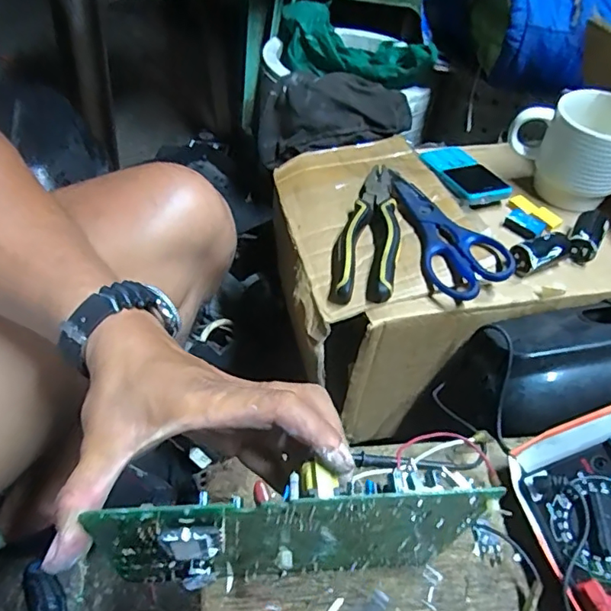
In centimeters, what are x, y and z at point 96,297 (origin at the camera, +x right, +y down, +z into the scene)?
(-13.2, -0.5, 33.1)

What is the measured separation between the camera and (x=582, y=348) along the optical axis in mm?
441

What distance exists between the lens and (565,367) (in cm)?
44.2

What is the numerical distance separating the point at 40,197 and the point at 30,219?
28 mm

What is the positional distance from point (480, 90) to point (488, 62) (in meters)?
0.07

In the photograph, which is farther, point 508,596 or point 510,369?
point 510,369

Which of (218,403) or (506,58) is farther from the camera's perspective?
(506,58)

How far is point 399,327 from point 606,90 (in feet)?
1.12

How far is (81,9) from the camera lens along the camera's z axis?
3.166ft

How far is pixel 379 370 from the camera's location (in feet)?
1.68

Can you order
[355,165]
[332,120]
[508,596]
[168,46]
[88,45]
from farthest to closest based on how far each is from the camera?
1. [168,46]
2. [88,45]
3. [332,120]
4. [355,165]
5. [508,596]

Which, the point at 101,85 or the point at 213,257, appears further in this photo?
the point at 101,85

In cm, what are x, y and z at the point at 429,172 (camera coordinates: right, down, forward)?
(14.2, -15.4, 60.5)

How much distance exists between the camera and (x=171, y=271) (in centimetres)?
43.5

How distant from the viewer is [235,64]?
1.43 metres

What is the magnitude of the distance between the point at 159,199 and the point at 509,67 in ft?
1.61

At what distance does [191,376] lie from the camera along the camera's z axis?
0.948 ft

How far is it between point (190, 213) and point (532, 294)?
319mm

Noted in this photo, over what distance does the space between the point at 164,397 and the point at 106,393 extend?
0.04 metres

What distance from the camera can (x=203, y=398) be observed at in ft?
0.90

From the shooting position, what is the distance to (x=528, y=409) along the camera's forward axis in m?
0.45

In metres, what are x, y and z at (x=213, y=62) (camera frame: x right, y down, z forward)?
(-0.255, -0.670, 1.453)

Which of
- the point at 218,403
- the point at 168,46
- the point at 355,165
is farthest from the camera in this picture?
the point at 168,46
